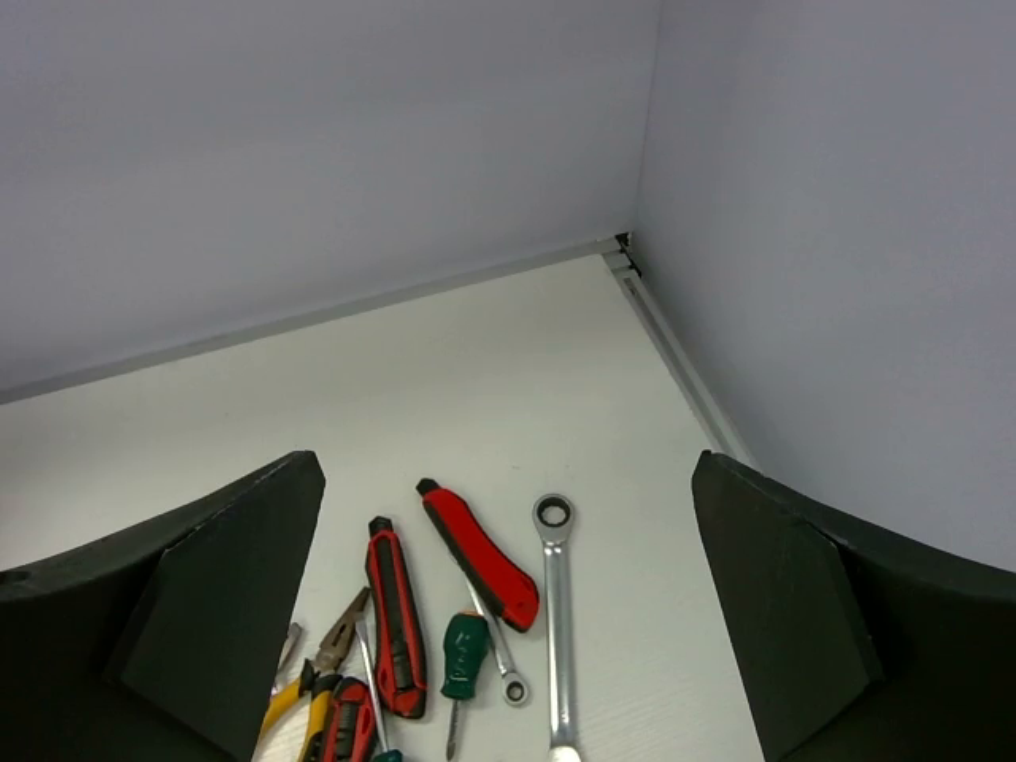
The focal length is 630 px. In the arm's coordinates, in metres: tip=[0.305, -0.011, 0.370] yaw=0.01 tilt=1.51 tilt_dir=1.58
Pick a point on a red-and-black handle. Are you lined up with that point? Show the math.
Red-and-black handle: at (351, 731)
Where the gripper would land if it went straight down: (539, 722)
Error right in the picture: about -0.131 m
Error up in the picture: about -0.008 m
Picture right, in the arm's axes = (cos(yaw), sin(yaw)) = (cos(0.01), sin(0.01)) = (1.000, 0.010)
Picture up, in the arm's axes = (-sin(yaw), cos(yaw)) = (-0.010, 1.000)
Move = error right * picture right + error up * picture up = -0.131 * (1.000, 0.010) + (-0.008) * (-0.010, 1.000) = (-0.131, -0.009) m
New position = tip + move = (0.305, -0.011) + (-0.131, -0.009) = (0.174, -0.020) m
Distance to move = sqrt((-0.131)^2 + (-0.009)^2) = 0.131 m
Lined up (within 0.02 m)? 0.131 >= 0.02, so no
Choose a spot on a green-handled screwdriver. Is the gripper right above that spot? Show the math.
Green-handled screwdriver: at (467, 638)
Where the gripper would land if it went straight down: (539, 722)
Error right in the picture: about -0.050 m
Error up in the picture: about 0.051 m
Picture right, in the arm's axes = (cos(yaw), sin(yaw)) = (cos(0.01), sin(0.01)) = (1.000, 0.010)
Picture up, in the arm's axes = (-sin(yaw), cos(yaw)) = (-0.010, 1.000)
Move = error right * picture right + error up * picture up = -0.050 * (1.000, 0.010) + 0.051 * (-0.010, 1.000) = (-0.051, 0.050) m
New position = tip + move = (0.305, -0.011) + (-0.051, 0.050) = (0.254, 0.039) m
Distance to move = sqrt((-0.051)^2 + 0.050^2) = 0.071 m
Lined up (within 0.02 m)? 0.071 >= 0.02, so no
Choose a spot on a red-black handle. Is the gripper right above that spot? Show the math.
Red-black handle: at (505, 588)
Where the gripper would land if it went straight down: (539, 722)
Error right in the picture: about -0.023 m
Error up in the picture: about 0.089 m
Picture right, in the arm's axes = (cos(yaw), sin(yaw)) = (cos(0.01), sin(0.01)) = (1.000, 0.010)
Picture up, in the arm's axes = (-sin(yaw), cos(yaw)) = (-0.010, 1.000)
Move = error right * picture right + error up * picture up = -0.023 * (1.000, 0.010) + 0.089 * (-0.010, 1.000) = (-0.024, 0.089) m
New position = tip + move = (0.305, -0.011) + (-0.024, 0.089) = (0.281, 0.078) m
Distance to move = sqrt((-0.024)^2 + 0.089^2) = 0.092 m
Lined up (within 0.02 m)? 0.092 >= 0.02, so no
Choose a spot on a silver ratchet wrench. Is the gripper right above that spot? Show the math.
Silver ratchet wrench: at (551, 511)
Where the gripper would land if it went straight down: (539, 722)
Error right in the picture: about 0.016 m
Error up in the picture: about 0.163 m
Picture right, in the arm's axes = (cos(yaw), sin(yaw)) = (cos(0.01), sin(0.01)) = (1.000, 0.010)
Picture up, in the arm's axes = (-sin(yaw), cos(yaw)) = (-0.010, 1.000)
Move = error right * picture right + error up * picture up = 0.016 * (1.000, 0.010) + 0.163 * (-0.010, 1.000) = (0.014, 0.163) m
New position = tip + move = (0.305, -0.011) + (0.014, 0.163) = (0.319, 0.152) m
Distance to move = sqrt(0.014^2 + 0.163^2) = 0.164 m
Lined up (within 0.02 m)? 0.164 >= 0.02, so no
